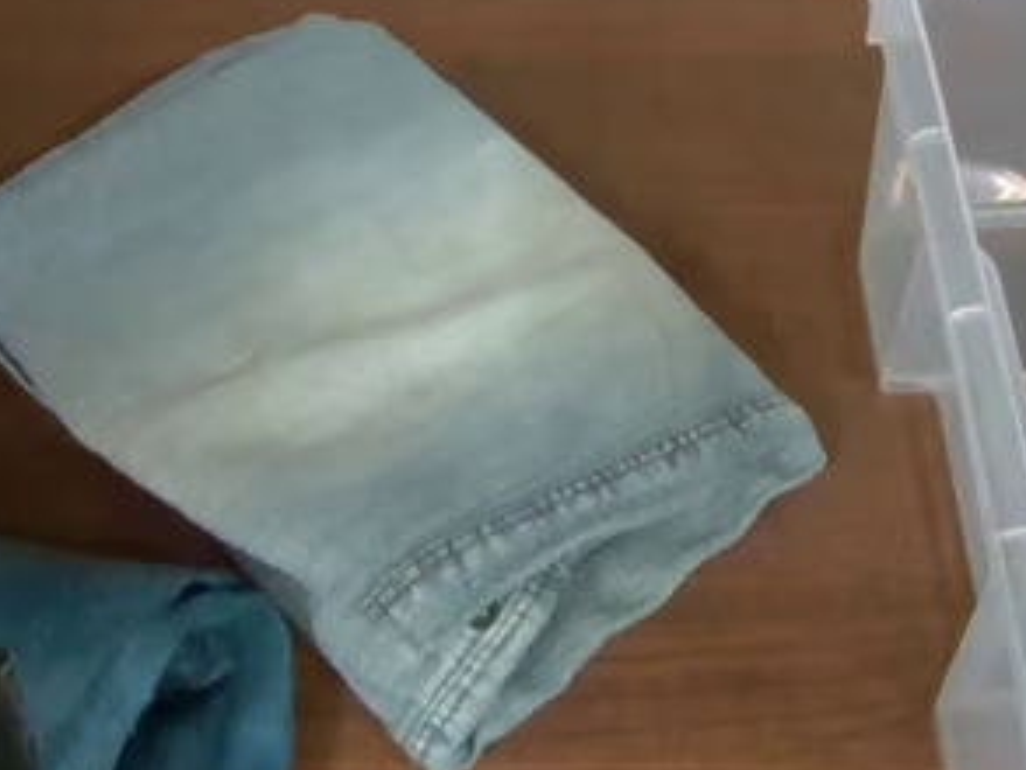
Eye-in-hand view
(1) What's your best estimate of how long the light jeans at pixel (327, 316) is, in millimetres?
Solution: About 242 millimetres.
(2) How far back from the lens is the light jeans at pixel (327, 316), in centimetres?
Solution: About 36.1 centimetres.
